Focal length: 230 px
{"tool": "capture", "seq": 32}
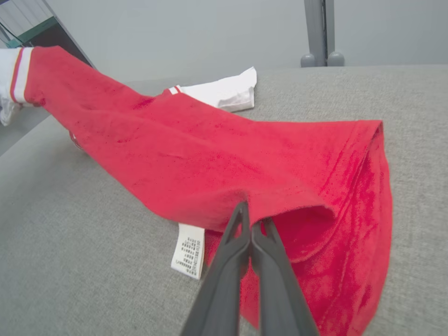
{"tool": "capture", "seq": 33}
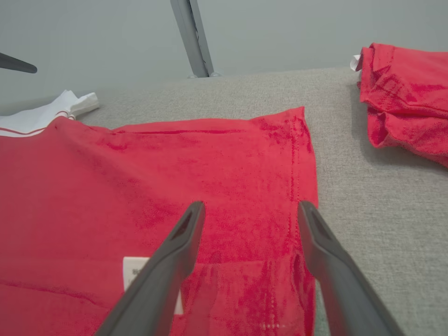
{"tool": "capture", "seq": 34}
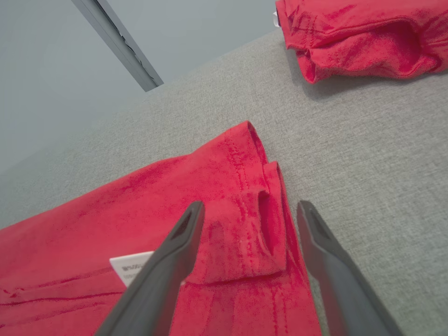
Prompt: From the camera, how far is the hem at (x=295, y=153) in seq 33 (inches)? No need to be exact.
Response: Roughly 7 in

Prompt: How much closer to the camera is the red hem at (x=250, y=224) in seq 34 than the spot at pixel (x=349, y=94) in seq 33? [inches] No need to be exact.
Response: 5 in

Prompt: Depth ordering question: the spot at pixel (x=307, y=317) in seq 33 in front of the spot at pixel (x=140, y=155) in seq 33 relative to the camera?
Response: Yes

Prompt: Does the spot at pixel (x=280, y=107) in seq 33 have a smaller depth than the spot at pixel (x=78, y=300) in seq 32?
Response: No

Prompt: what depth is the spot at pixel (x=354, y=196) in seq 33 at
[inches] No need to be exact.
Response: Roughly 6 in

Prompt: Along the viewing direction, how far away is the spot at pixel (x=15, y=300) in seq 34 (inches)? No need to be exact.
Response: Roughly 6 in

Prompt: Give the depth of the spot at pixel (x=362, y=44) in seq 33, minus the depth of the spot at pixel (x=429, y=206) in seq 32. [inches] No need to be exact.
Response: 16 in

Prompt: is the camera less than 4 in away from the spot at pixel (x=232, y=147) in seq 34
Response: No

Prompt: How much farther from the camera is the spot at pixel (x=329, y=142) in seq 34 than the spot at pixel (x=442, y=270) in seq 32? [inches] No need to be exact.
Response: 2 in

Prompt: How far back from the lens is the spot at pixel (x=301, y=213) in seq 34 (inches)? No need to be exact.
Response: Roughly 4 in

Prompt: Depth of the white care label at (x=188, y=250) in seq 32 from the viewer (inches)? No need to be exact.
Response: Roughly 6 in

